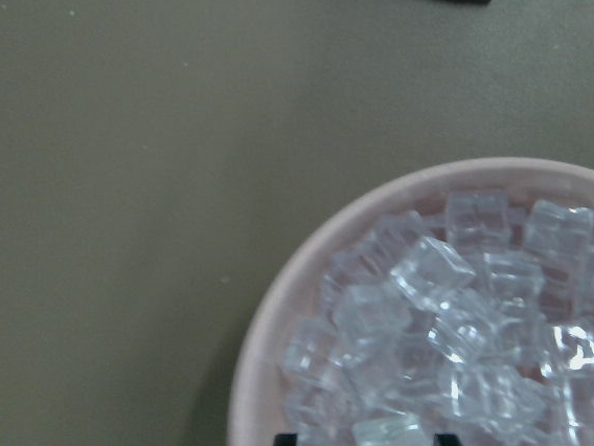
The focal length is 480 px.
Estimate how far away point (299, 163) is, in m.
0.273
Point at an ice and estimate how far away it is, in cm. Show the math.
Position in the image: (431, 269)
Edge pixels: (407, 298), (454, 250)
Apparent size = √((454 - 407)² + (298 - 250)²) = 67 px
True size ≈ 2.8 cm
Depth = focal length · true size / apparent size = 480 · 2.8 / 67 = 20.1 cm
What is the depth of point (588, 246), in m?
0.196
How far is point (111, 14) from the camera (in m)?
0.284
